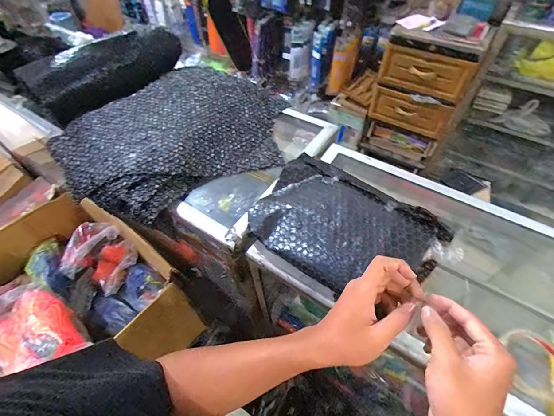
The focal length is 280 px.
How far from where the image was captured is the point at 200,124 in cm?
68.9

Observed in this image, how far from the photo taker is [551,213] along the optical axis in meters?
1.595

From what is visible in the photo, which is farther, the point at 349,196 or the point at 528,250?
the point at 528,250

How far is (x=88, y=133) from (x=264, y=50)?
70.11 inches

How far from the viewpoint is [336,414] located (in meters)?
1.000

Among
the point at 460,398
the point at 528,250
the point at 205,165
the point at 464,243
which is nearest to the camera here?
the point at 460,398

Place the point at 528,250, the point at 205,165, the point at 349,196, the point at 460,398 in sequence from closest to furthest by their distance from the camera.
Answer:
the point at 460,398
the point at 349,196
the point at 205,165
the point at 528,250

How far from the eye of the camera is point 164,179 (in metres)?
0.599

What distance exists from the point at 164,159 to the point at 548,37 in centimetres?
164.3

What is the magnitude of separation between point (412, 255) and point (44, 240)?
46.09 inches

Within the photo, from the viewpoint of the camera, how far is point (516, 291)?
149.1 cm

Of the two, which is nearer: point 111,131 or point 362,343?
point 362,343

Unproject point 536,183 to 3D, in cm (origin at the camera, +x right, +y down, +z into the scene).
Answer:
(144.0, -13.4, 157.4)

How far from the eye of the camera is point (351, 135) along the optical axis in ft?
6.020

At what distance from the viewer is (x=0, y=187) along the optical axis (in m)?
1.690

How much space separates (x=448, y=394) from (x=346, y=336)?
10.4cm

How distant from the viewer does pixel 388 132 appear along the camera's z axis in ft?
5.716

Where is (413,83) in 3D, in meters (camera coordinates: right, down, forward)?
(0.674, -0.617, 1.401)

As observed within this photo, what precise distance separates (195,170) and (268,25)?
1739mm

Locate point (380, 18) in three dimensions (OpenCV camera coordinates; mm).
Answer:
(616, -1123, 1679)

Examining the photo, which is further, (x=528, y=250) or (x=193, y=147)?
(x=528, y=250)

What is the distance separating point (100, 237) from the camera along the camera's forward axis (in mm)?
892

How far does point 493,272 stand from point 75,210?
2.031 meters
